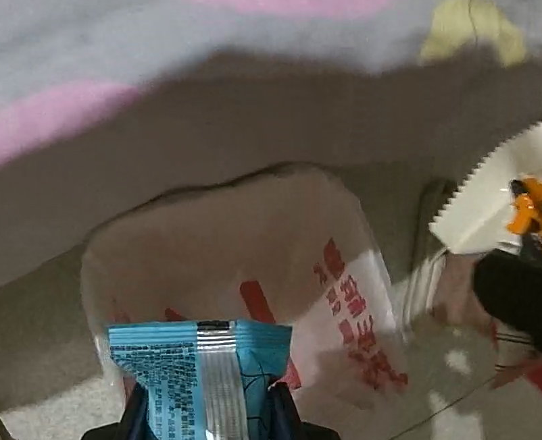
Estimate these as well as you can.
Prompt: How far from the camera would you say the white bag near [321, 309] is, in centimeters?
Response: 43.1 cm

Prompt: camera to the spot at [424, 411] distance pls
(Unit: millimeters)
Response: 538 mm

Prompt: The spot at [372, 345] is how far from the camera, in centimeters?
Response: 34.2 cm

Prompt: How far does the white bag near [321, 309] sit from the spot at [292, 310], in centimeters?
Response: 6.4 cm

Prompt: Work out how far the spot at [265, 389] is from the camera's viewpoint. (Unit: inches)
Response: 4.0 in

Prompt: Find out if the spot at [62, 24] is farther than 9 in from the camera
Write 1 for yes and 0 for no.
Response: 0

